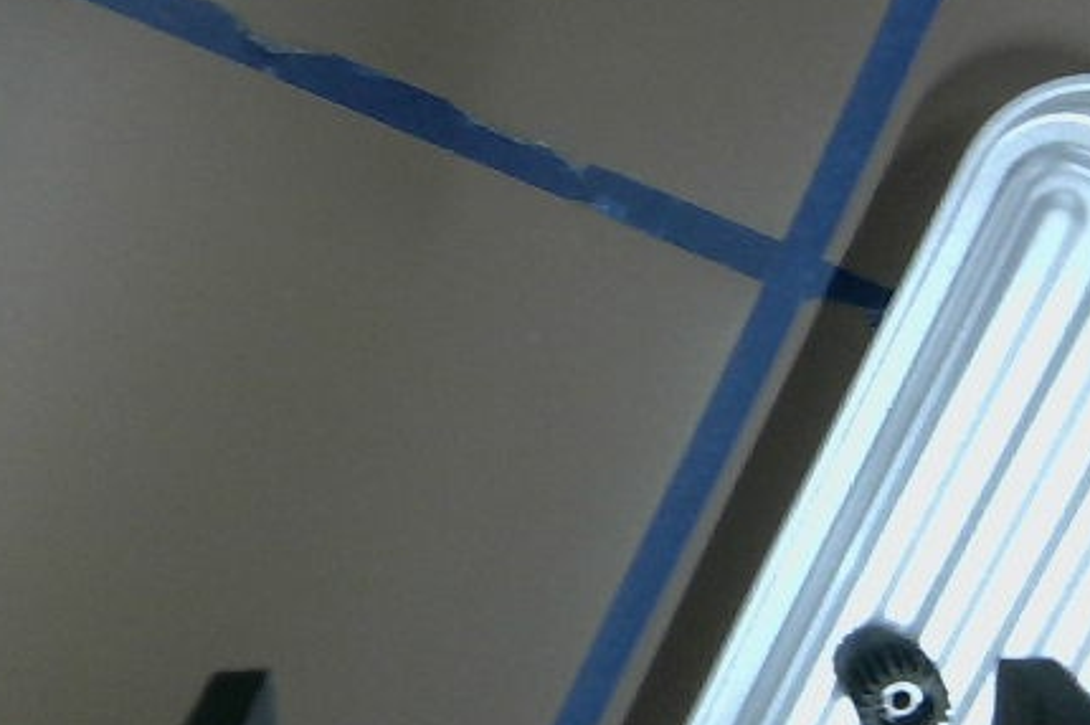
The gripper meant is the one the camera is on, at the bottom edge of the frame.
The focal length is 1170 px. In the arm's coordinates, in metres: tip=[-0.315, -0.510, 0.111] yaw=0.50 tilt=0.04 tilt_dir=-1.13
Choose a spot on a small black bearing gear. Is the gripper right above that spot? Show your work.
Small black bearing gear: at (885, 673)
Spot straight below the gripper: (596, 460)
Error right in the picture: about 0.064 m
Error up in the picture: about -0.049 m
Picture right, in the arm's axes = (cos(yaw), sin(yaw)) = (cos(0.50), sin(0.50)) = (0.878, 0.479)
Picture up, in the arm's axes = (-sin(yaw), cos(yaw)) = (-0.479, 0.878)
Move = error right * picture right + error up * picture up = 0.064 * (0.878, 0.479) + (-0.049) * (-0.479, 0.878) = (0.080, -0.012) m
New position = tip + move = (-0.315, -0.510) + (0.080, -0.012) = (-0.235, -0.522) m
Distance to move = sqrt(0.080^2 + (-0.012)^2) = 0.081 m
Lined up (within 0.02 m)? 0.081 >= 0.02, so no
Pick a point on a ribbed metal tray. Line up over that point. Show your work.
Ribbed metal tray: at (1078, 467)
Spot straight below the gripper: (596, 460)
Error right in the picture: about 0.109 m
Error up in the picture: about -0.004 m
Picture right, in the arm's axes = (cos(yaw), sin(yaw)) = (cos(0.50), sin(0.50)) = (0.878, 0.479)
Picture up, in the arm's axes = (-sin(yaw), cos(yaw)) = (-0.479, 0.878)
Move = error right * picture right + error up * picture up = 0.109 * (0.878, 0.479) + (-0.004) * (-0.479, 0.878) = (0.098, 0.049) m
New position = tip + move = (-0.315, -0.510) + (0.098, 0.049) = (-0.217, -0.461) m
Distance to move = sqrt(0.098^2 + 0.049^2) = 0.110 m
Lined up already (within 0.02 m)? 0.110 >= 0.02, so no
